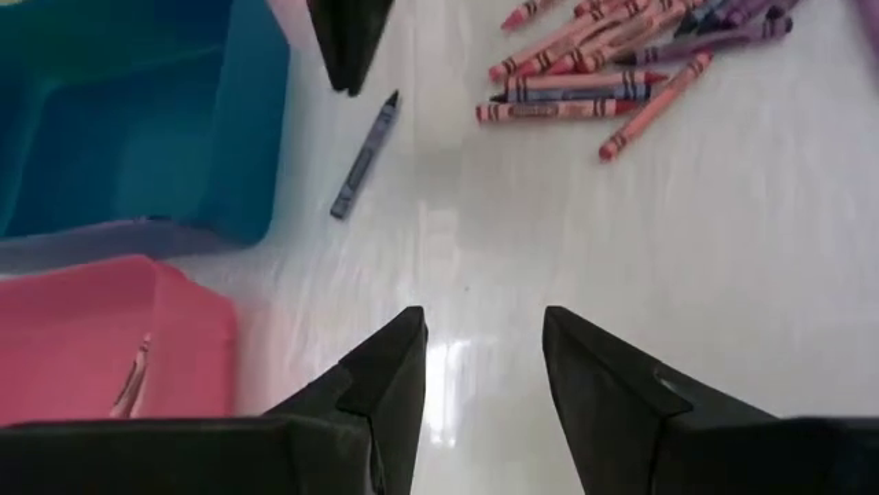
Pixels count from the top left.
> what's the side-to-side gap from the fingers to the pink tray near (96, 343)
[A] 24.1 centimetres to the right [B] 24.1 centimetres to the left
B
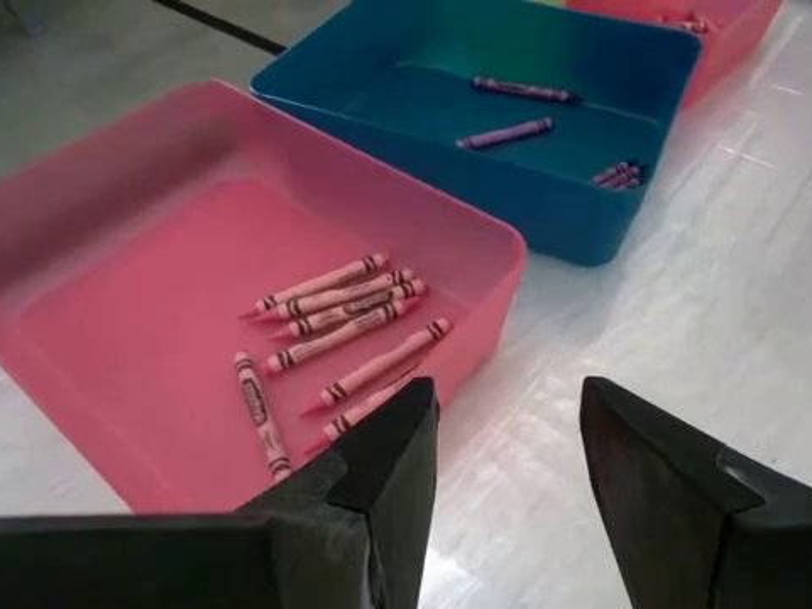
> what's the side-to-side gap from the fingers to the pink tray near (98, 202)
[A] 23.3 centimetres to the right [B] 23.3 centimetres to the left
B
